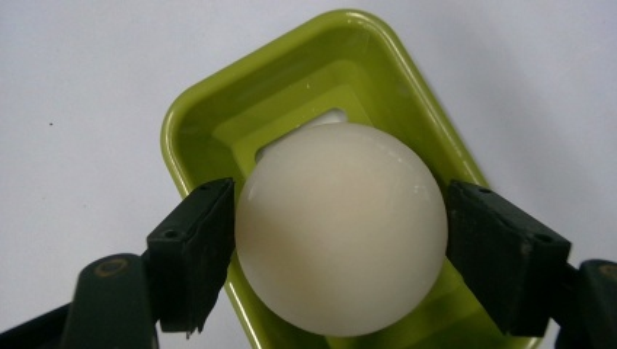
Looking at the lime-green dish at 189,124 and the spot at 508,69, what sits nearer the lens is the lime-green dish at 189,124.
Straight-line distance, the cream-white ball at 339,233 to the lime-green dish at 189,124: 7.2 cm.
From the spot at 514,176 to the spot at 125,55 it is 19.0 cm.
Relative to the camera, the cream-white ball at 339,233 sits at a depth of 7.6 cm.
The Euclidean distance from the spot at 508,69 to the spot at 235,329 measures 16.5 cm.
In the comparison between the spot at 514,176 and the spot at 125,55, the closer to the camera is the spot at 514,176.
